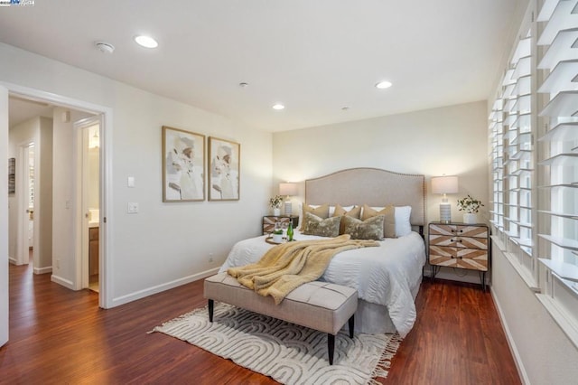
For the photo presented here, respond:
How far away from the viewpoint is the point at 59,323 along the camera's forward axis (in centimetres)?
271

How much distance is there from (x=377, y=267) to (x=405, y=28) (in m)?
1.86

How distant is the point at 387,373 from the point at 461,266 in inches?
88.4

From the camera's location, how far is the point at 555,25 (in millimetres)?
1055

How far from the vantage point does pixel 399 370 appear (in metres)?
2.00

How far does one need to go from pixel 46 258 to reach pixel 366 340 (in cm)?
493

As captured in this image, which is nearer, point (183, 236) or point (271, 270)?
point (271, 270)

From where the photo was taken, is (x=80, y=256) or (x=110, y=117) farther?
(x=80, y=256)

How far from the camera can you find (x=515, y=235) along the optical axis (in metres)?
2.06

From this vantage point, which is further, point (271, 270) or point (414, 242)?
point (414, 242)

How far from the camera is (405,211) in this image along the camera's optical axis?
13.1 ft

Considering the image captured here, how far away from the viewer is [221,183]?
14.7ft

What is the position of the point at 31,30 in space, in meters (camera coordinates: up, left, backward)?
(1.21, 1.93, -2.19)

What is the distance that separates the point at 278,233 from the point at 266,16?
2090 millimetres

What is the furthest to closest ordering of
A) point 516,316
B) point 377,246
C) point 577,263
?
1. point 377,246
2. point 516,316
3. point 577,263

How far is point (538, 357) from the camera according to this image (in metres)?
1.53

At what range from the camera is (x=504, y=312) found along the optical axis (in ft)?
8.58

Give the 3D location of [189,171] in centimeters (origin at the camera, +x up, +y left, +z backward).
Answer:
(29, 136, -398)

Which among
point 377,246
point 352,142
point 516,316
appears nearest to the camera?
point 516,316

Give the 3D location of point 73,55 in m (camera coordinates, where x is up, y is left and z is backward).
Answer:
(1.21, 1.90, -2.58)

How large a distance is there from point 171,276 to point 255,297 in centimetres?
187

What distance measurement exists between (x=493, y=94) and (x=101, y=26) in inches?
148

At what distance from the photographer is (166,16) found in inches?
79.6
